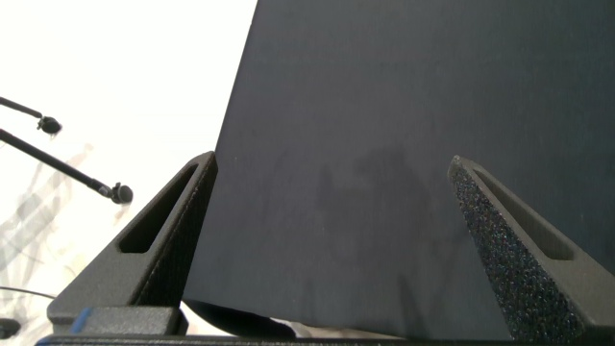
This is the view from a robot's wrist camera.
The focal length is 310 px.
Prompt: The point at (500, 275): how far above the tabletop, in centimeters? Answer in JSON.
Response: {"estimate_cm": 25.7}

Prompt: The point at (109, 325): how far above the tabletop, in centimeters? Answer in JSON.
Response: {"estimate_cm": 30.6}

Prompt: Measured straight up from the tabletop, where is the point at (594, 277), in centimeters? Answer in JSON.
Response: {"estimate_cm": 27.4}

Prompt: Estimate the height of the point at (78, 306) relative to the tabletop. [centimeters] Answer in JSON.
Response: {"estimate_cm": 30.5}

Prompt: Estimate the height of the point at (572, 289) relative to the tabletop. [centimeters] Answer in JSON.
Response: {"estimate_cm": 27.8}

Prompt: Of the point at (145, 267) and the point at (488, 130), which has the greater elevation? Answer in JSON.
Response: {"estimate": "point at (145, 267)"}

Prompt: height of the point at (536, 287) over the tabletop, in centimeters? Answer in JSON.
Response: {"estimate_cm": 27.1}

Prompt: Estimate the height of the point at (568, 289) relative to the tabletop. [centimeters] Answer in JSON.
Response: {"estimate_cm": 27.9}

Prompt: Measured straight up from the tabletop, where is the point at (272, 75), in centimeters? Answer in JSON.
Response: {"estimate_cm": 0.0}

